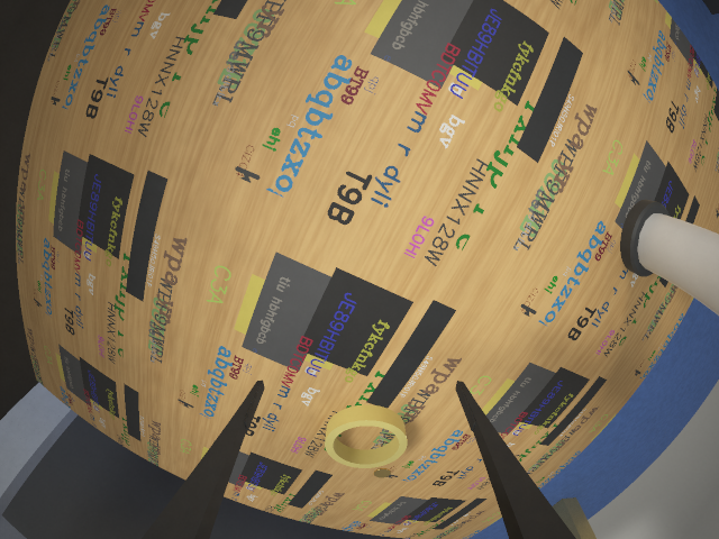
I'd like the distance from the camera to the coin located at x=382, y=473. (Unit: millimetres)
364
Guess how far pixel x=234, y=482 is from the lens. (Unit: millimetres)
386
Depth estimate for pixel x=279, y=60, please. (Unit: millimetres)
205
